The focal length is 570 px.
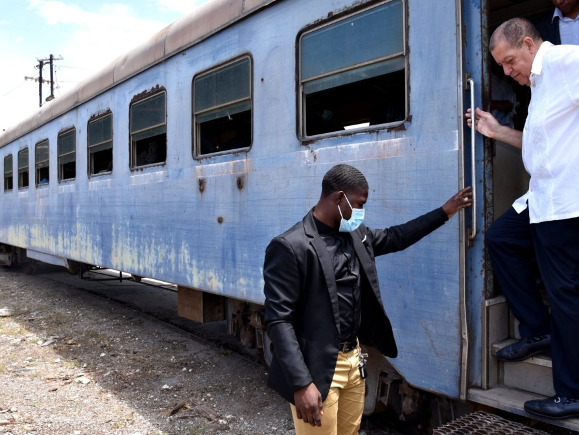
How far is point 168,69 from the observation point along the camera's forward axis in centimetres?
543

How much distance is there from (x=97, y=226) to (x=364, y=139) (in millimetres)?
4759

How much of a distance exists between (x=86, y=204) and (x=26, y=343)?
1827 mm

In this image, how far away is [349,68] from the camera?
339 cm

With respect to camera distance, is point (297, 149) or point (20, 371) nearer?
point (297, 149)

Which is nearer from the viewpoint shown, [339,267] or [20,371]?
[339,267]

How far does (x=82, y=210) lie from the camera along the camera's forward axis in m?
7.68

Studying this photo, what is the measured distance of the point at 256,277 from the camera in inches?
164

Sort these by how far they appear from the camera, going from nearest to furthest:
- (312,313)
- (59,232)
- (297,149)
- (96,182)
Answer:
(312,313) → (297,149) → (96,182) → (59,232)

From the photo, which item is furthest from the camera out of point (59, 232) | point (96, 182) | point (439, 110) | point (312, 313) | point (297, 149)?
point (59, 232)

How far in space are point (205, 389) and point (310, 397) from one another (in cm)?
307

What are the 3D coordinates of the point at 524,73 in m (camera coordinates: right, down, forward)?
(1.07, -0.65, 2.51)

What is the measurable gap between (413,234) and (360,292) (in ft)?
1.46

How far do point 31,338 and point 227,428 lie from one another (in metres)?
3.98

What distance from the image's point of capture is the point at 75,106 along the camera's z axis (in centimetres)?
784

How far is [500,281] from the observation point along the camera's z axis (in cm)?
269

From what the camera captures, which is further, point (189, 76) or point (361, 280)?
point (189, 76)

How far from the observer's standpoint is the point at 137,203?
6.05 m

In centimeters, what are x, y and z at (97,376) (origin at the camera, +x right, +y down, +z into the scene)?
(-180, 150, 549)

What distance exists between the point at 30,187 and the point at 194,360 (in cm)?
602

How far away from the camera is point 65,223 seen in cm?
839

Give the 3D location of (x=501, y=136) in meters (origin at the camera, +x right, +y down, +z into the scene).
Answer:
(1.01, -0.38, 2.64)

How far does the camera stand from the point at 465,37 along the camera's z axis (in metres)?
2.78
